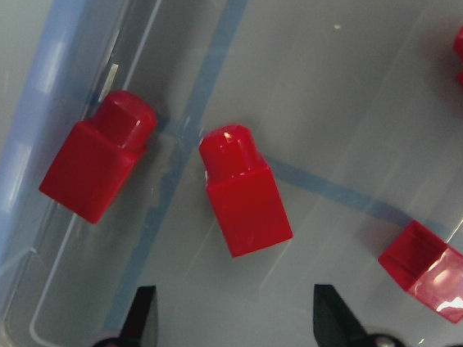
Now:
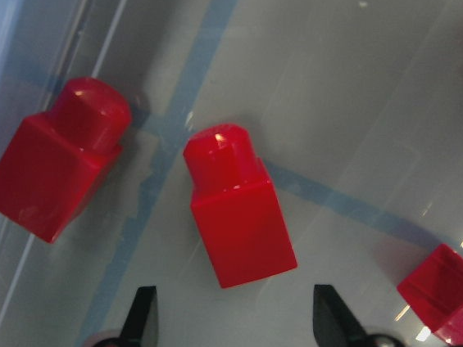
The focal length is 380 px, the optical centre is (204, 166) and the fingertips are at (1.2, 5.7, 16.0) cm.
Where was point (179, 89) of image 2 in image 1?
[192, 98]
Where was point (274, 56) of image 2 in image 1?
[269, 69]
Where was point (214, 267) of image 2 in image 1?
[226, 238]
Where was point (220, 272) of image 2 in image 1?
[231, 243]
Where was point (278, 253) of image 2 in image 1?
[277, 225]
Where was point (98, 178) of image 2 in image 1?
[131, 170]
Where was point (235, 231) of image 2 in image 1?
[242, 209]
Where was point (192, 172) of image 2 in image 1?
[206, 163]
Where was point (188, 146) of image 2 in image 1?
[202, 142]
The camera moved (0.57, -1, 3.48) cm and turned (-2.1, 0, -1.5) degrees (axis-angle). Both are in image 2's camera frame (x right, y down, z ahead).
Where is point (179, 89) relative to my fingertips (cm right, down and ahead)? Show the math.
In image 1: (192, 98)
Lens distortion: small
Without the rotation = (192, 98) rotated by (2.1, 0, 1.5) degrees = (194, 83)
Disparity in x = 194 - 179 = 15 px
Pixels from centre = 194 - 204 = -10 px
Depth = (focal length * move right - pixels from centre * move ahead) / disparity = (380 * 0.57 - (-10) * 3.48) / 15 = (216.6 - (-34.8)) / 15 = 251.4 / 15 = 16.8 cm
Right of the camera = (x - centre x) * depth / focal length = (179 - 204) * 16.8 / 380 = -1.1 cm
Down from the camera = (y - centre y) * depth / focal length = (89 - 166) * 16.8 / 380 = -3.4 cm
From the fingertips = (right, down, depth) - fingertips = (-1.1, -3.4, 16.8) - (1.2, 5.7, 16.0) = (-2.3, -9.1, 0.8) cm
Would the fingertips close on that exact spot? no
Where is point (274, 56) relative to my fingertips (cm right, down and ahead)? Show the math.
In image 1: (269, 69)
Lens distortion: small
Without the rotation = (269, 69) rotated by (2.1, 0, 1.5) degrees = (272, 56)
Disparity in x = 272 - 274 = -2 px, too small to triangulate
Depth ~ 15.6 cm
Right of the camera = (x - centre x) * depth / focal length = (274 - 204) * 15.6 / 380 = 2.9 cm
Down from the camera = (y - centre y) * depth / focal length = (56 - 166) * 15.6 / 380 = -4.5 cm
From the fingertips = (right, down, depth) - fingertips = (2.9, -4.5, 15.6) - (1.2, 5.7, 16.0) = (1.7, -10.2, -0.4) cm
Would the fingertips close on that exact spot? no
